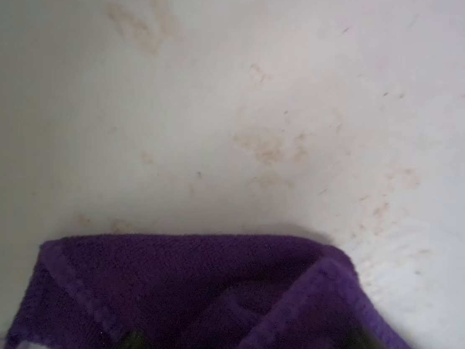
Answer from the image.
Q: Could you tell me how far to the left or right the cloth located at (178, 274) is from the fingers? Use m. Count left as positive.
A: 0.024
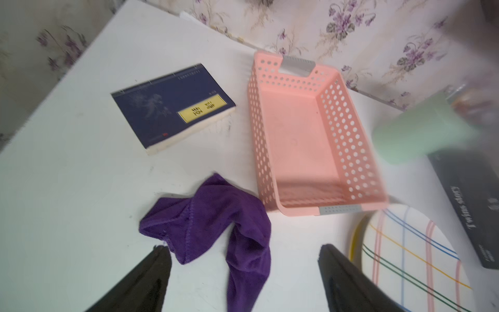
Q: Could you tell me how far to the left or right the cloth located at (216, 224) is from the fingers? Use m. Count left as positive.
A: 0.044
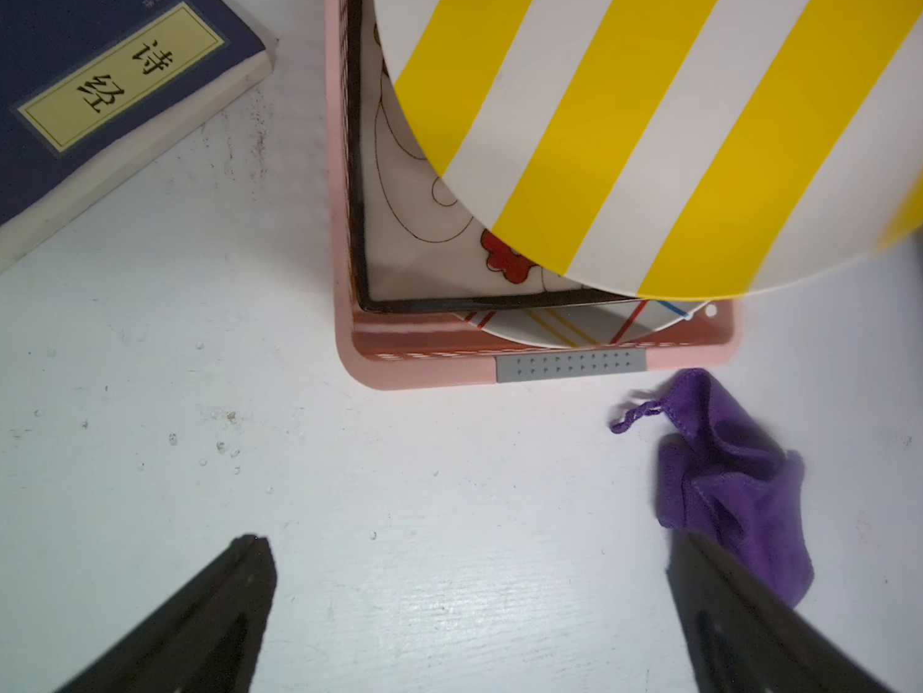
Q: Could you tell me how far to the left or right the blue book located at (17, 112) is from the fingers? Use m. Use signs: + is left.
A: 0.211
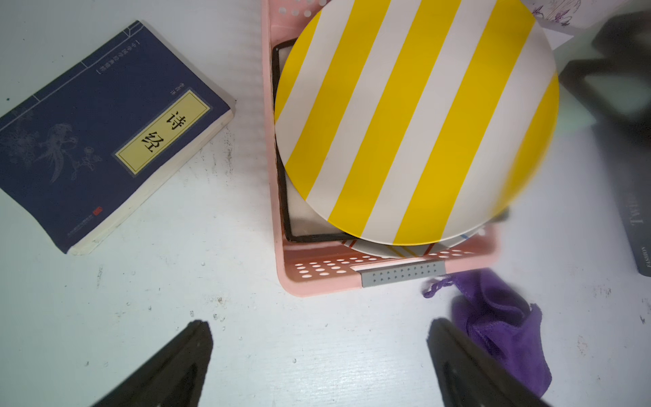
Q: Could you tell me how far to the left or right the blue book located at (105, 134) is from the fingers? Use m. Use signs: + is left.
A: 0.206
